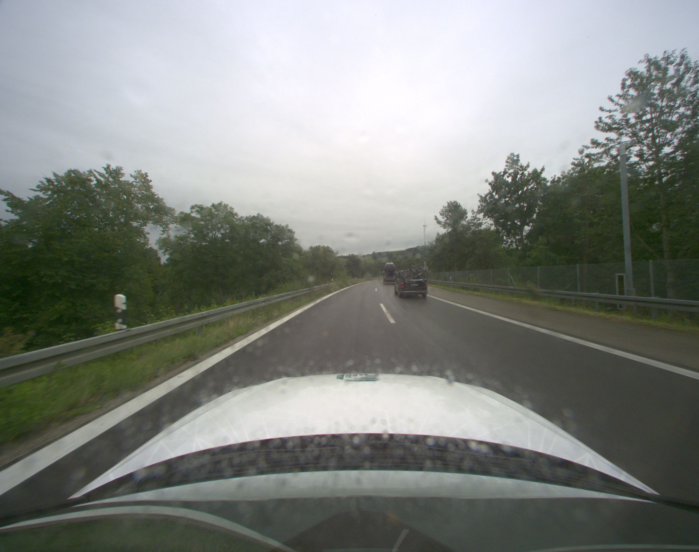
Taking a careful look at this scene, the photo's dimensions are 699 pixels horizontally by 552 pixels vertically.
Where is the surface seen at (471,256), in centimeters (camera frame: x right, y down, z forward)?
(1485, -221, 3325)

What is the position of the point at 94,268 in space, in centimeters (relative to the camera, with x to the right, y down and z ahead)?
(-1524, -35, 1536)

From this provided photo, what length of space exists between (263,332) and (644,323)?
1102cm

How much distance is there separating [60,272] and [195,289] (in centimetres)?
2616

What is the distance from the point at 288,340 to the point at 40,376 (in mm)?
3829

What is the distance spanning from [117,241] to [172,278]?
19.5 m

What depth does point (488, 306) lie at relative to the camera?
12.4 meters

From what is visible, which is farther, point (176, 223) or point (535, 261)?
point (176, 223)

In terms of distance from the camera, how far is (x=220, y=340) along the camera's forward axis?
5894 millimetres

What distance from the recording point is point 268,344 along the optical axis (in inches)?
226

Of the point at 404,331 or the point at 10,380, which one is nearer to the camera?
the point at 10,380

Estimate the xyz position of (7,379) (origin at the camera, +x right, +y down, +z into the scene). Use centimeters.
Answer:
(-366, 109, 276)

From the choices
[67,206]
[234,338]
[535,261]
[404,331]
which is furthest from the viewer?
[535,261]

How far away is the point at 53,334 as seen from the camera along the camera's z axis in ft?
43.2

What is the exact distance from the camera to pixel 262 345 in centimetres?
564

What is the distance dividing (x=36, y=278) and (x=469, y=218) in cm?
3949

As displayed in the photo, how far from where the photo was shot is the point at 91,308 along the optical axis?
14007 millimetres

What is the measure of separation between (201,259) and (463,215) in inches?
1450

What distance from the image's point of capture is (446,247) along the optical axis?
39.9 metres

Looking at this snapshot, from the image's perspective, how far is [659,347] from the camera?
17.2 ft

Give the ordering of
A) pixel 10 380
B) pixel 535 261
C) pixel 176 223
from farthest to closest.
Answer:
pixel 176 223
pixel 535 261
pixel 10 380

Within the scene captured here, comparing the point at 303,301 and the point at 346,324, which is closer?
the point at 346,324

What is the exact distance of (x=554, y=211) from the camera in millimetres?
19370
